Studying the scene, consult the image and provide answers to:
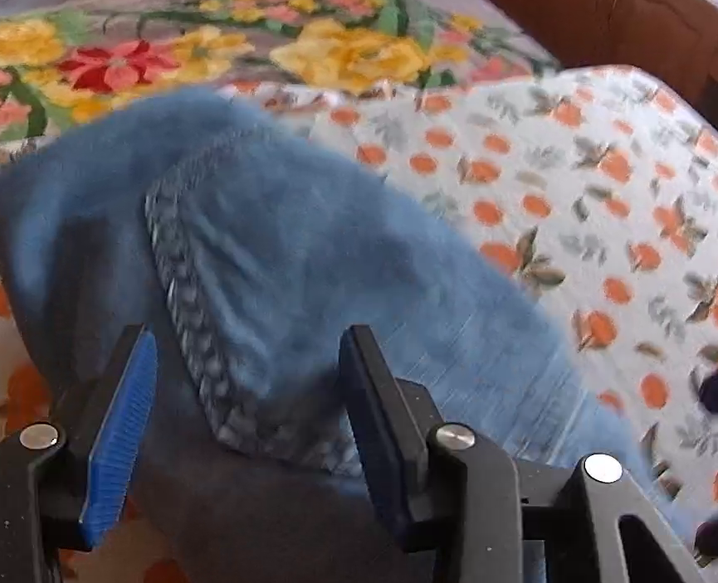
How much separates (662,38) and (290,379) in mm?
1576

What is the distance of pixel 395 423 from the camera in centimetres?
8.4

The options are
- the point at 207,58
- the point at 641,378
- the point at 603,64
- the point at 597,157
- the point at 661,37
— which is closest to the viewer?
the point at 641,378

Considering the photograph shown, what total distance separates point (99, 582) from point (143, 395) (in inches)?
4.94

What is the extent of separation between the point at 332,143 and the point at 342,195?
174mm

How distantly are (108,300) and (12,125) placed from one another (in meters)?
0.740

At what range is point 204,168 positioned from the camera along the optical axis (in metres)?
0.142

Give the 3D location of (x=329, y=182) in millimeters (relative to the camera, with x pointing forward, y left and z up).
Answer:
(160, 9, 34)

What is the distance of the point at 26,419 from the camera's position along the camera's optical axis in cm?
18.5

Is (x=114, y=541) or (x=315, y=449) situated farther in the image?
(x=114, y=541)

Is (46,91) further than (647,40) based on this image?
No

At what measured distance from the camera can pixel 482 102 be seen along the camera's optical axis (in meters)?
0.379

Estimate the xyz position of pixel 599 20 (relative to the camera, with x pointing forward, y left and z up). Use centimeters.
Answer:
(132.6, -81.5, 79.6)

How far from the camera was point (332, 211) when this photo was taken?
15.4 cm

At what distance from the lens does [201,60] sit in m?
0.843

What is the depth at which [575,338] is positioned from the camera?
0.841ft

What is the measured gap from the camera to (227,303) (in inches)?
4.89

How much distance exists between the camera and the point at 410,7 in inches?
43.91

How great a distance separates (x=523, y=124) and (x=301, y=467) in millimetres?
336

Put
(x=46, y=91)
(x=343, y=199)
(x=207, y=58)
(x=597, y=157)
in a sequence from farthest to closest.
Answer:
(x=207, y=58)
(x=46, y=91)
(x=597, y=157)
(x=343, y=199)

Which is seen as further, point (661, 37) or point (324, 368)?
point (661, 37)

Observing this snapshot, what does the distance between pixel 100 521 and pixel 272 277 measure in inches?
3.17

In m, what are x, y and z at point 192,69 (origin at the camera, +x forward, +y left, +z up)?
(0.819, 0.291, 0.400)
